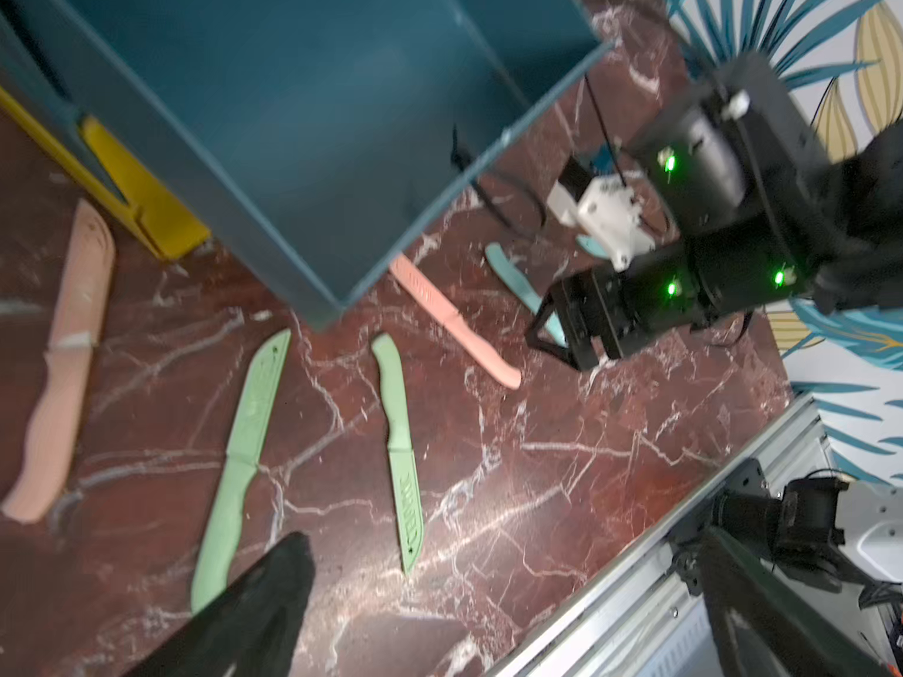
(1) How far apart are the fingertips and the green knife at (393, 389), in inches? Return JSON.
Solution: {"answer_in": 9.2}
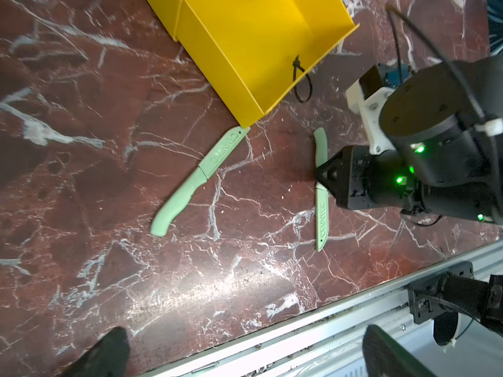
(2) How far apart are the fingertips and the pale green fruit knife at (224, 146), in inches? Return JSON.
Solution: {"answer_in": 9.3}
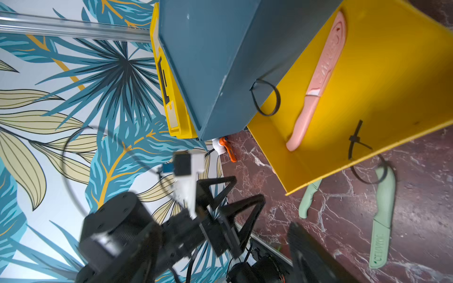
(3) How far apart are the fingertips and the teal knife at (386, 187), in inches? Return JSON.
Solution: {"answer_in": 10.5}
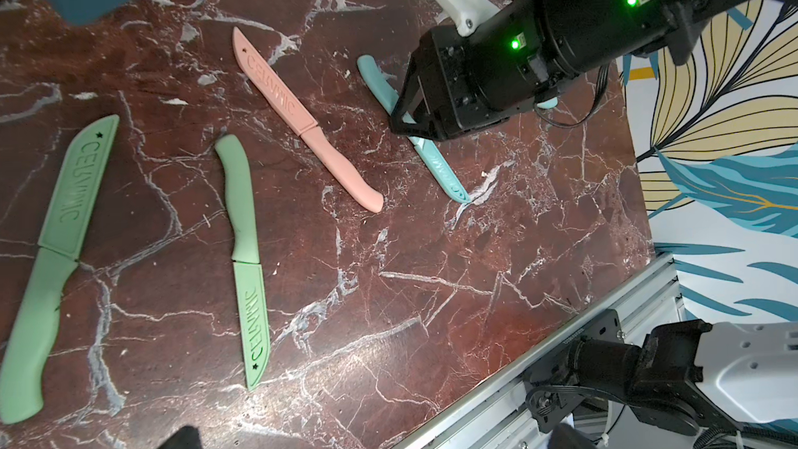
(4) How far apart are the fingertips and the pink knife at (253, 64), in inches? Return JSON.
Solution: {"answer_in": 10.3}
